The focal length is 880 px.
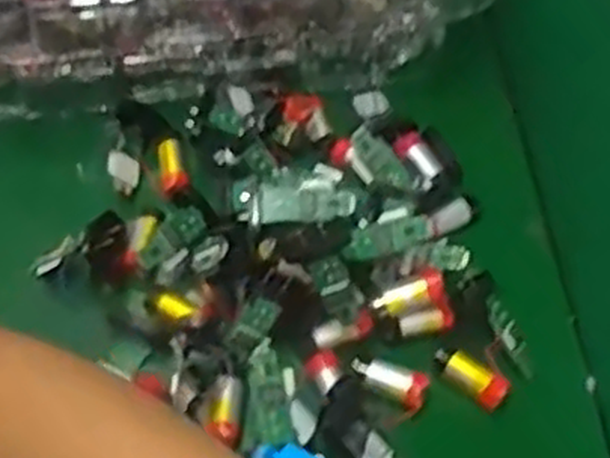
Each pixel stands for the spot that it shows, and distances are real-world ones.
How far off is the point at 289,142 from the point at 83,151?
13.5cm

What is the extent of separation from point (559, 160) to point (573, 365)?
0.351 m

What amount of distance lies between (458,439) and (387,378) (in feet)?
0.176

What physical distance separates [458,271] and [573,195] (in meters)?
0.361

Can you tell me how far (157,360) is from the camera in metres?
0.432

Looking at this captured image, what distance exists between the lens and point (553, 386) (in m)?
0.437

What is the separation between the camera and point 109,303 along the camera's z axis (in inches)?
17.78

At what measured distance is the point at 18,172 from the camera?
538 millimetres

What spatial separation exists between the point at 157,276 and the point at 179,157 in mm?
73

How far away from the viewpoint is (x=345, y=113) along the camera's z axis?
50.4 cm

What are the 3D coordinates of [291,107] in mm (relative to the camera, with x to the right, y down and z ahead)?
(-7, -66, 476)

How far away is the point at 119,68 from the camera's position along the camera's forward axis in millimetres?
488

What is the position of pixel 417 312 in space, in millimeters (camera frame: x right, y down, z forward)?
(54, 40, 433)

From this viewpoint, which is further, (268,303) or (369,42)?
(369,42)

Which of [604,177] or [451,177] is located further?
[604,177]

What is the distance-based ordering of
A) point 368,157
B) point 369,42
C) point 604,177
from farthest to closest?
1. point 604,177
2. point 369,42
3. point 368,157

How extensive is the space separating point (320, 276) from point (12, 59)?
0.209 metres

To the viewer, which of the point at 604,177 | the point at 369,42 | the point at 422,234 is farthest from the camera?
the point at 604,177

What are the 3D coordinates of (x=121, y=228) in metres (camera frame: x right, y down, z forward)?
(-0.092, 0.000, 0.441)

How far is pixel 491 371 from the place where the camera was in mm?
416

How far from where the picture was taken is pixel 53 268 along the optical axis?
17.35 inches

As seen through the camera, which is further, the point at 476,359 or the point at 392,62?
the point at 392,62

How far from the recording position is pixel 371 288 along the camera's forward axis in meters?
0.442
